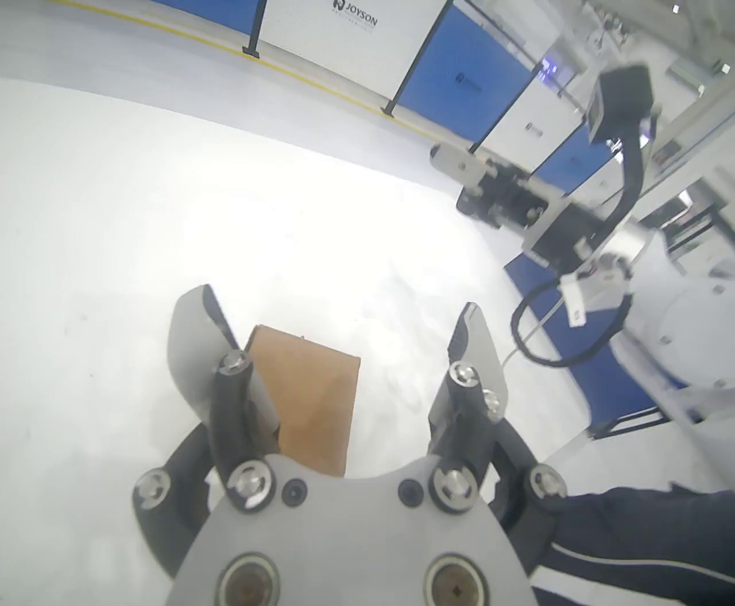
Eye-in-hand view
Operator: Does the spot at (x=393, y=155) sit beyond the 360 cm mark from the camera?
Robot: no
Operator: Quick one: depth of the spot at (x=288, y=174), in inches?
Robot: Depth: 17.4 in.
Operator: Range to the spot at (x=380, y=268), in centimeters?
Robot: About 42.1 cm from the camera.
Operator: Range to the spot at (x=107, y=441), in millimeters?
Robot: The spot at (x=107, y=441) sits about 178 mm away.
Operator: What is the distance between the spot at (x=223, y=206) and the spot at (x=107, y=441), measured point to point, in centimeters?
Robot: ~27.2 cm
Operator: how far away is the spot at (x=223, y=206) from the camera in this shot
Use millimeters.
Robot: 343 mm from the camera.
